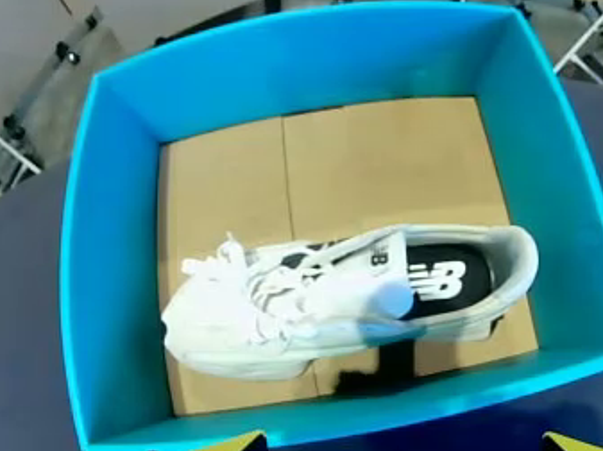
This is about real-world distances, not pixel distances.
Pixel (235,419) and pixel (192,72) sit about 11.4 inches from each other.
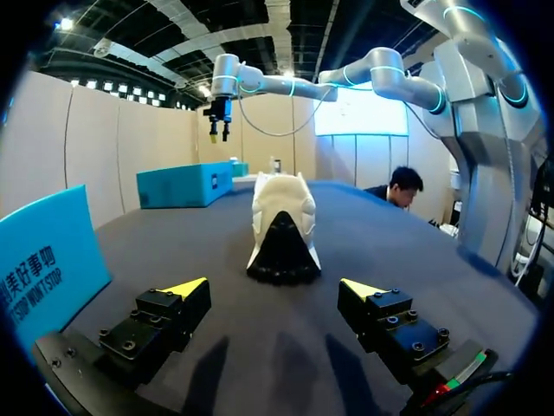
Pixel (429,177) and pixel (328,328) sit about 113.8 inches from each other.
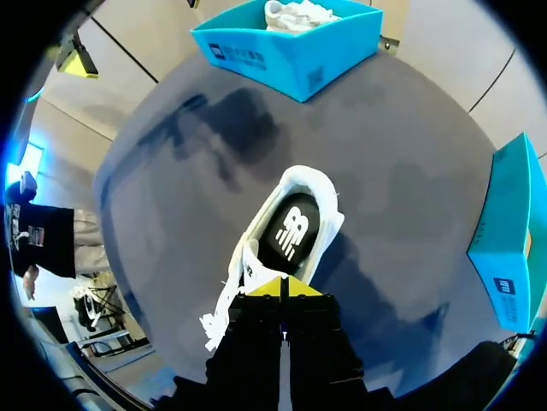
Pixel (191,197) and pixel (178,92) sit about 13.9 inches from each other.
